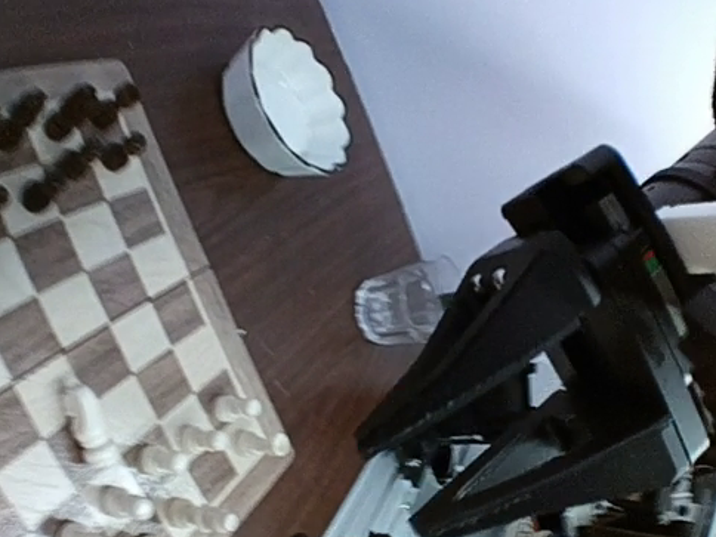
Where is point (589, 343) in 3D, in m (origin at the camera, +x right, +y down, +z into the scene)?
(0.078, 0.024, 0.154)

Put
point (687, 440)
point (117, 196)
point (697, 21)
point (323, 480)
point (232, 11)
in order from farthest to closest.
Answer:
point (697, 21) > point (232, 11) > point (323, 480) > point (117, 196) > point (687, 440)

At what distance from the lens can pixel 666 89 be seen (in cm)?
52.3

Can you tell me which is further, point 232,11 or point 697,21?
point 697,21

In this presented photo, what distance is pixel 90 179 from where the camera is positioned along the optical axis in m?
0.234

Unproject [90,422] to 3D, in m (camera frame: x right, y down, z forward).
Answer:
(-0.117, 0.066, 0.189)

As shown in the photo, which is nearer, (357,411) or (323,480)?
(323,480)

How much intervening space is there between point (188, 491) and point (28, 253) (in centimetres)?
15.0

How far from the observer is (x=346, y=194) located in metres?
0.530

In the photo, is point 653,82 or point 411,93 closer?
point 653,82

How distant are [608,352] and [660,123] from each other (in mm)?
560

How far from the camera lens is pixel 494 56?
59.6 cm

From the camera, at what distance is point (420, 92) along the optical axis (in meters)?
0.648

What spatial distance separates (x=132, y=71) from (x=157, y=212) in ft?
0.381

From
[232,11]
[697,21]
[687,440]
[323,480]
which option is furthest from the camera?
[697,21]

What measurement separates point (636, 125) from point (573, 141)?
0.292 ft

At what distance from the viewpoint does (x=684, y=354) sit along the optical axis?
11.4 cm

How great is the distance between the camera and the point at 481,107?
62.6 centimetres

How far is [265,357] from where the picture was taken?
1.184 feet

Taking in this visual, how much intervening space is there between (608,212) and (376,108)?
0.583m

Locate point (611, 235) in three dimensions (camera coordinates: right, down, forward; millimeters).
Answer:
(68, -9, 123)

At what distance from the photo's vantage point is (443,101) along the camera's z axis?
64.2 centimetres

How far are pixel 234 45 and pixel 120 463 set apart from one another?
358 millimetres
